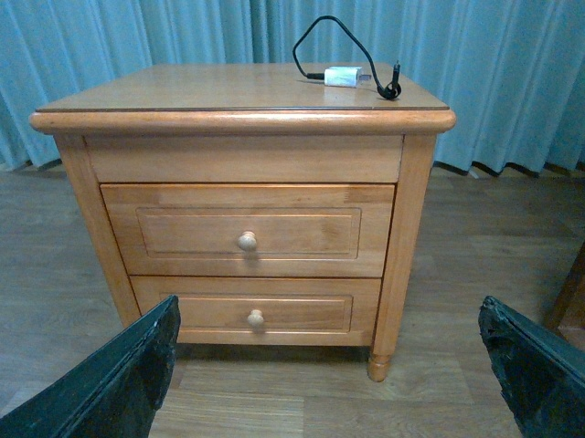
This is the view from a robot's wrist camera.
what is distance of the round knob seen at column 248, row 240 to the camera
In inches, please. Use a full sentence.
The round knob seen at column 248, row 240 appears at a camera distance of 18.5 inches.
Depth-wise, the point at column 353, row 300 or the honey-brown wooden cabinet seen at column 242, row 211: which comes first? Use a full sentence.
Of the point at column 353, row 300 and the honey-brown wooden cabinet seen at column 242, row 211, the one in front from the camera's view is the honey-brown wooden cabinet seen at column 242, row 211.
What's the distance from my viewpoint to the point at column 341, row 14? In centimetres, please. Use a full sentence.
Measured from the camera, the point at column 341, row 14 is 120.6 centimetres away.
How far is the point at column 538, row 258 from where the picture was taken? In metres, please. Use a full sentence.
In camera coordinates, the point at column 538, row 258 has a depth of 0.954 metres.
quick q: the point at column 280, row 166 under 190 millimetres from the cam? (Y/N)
N
